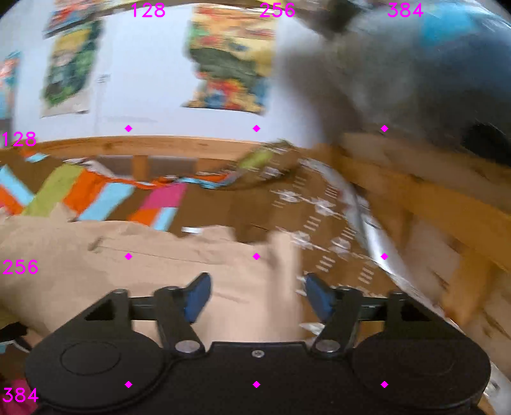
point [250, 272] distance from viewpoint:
11.2 inches
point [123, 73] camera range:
21.7 inches
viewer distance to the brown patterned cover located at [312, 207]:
15.6 inches
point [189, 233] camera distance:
16.1 inches
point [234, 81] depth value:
23.8 inches
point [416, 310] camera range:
2.7 inches
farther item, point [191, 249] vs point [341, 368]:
Point [191, 249]
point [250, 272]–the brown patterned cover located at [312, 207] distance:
6.9 inches
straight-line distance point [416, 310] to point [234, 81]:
27.6 inches
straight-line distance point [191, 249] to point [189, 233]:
3.3 inches
